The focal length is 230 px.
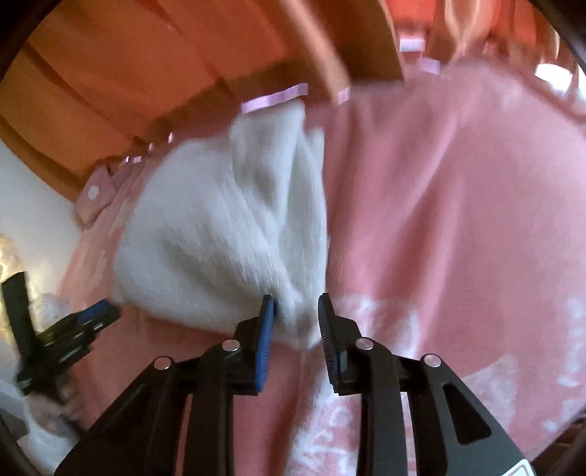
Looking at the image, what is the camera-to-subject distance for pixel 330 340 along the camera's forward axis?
0.08m

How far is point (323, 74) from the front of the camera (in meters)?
0.27

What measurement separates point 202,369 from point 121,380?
0.995ft

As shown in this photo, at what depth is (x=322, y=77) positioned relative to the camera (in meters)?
0.27

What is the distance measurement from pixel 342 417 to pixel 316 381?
34 millimetres

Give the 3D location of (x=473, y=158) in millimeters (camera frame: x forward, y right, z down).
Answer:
(185, 208, -99)

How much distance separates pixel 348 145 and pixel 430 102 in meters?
0.16

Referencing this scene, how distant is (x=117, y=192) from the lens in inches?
21.59

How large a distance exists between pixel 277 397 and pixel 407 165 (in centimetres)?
24.7

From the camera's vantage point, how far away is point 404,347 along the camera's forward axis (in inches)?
5.23

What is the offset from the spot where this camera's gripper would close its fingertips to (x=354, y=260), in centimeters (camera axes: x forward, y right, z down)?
(4.7, 4.7, -2.4)

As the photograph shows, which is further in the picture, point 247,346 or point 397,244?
point 397,244

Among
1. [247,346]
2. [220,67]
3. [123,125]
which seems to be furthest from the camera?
[123,125]

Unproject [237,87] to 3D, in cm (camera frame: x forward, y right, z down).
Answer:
(37.0, -11.3, -31.8)

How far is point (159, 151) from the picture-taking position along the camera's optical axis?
1.684 feet

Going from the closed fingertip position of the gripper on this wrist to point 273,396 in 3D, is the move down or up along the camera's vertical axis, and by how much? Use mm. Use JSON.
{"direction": "down", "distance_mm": 81}

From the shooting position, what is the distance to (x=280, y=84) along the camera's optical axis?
1.178 feet

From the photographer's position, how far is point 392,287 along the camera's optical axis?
16.0 centimetres

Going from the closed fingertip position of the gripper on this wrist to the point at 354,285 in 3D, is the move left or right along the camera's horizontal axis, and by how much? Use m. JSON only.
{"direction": "right", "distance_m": 0.046}

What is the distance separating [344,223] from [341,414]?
0.16 metres

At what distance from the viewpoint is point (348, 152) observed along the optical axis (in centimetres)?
25.0

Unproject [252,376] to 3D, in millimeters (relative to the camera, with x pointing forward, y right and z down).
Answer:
(66, -14, 45)

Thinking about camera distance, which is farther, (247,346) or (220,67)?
(220,67)

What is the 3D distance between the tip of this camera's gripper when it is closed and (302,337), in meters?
0.02

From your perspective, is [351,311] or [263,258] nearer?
[263,258]

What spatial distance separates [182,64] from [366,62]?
1.177 feet

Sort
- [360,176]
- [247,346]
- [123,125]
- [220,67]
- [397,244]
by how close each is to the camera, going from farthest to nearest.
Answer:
[123,125], [220,67], [360,176], [397,244], [247,346]
